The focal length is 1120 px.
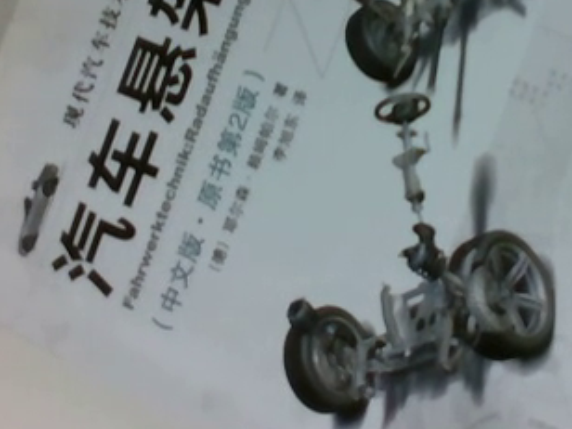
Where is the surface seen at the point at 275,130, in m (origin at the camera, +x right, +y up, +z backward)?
(-0.003, 0.023, -0.313)

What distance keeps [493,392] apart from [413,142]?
0.07m

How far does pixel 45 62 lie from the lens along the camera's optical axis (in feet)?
1.14

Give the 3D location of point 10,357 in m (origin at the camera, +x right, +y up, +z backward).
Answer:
(-0.100, -0.052, -0.428)

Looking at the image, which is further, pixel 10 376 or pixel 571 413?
pixel 10 376

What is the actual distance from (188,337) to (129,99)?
0.07 m

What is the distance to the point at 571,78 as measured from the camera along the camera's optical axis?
278 mm

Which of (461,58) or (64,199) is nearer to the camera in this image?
(461,58)

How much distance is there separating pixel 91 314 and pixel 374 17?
121 mm

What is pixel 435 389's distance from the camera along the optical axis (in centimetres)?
29.3

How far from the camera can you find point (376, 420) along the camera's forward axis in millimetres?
301

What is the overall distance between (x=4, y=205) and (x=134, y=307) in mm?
55

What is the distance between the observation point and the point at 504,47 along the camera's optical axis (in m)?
0.28

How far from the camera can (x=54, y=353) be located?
0.35 meters

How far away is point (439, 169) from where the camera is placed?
29.3 cm

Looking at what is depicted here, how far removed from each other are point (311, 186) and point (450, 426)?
7.4cm

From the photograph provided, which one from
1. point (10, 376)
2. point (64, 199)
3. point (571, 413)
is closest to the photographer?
point (571, 413)

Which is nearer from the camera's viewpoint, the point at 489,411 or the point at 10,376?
the point at 489,411

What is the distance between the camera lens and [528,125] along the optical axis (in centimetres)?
28.3

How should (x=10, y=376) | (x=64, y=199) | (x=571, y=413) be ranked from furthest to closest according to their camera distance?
(x=10, y=376)
(x=64, y=199)
(x=571, y=413)

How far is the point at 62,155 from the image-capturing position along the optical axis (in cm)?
34.5

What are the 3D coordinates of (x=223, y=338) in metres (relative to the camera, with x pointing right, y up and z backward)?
(-0.017, -0.035, -0.320)

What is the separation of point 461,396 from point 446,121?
7.1 centimetres
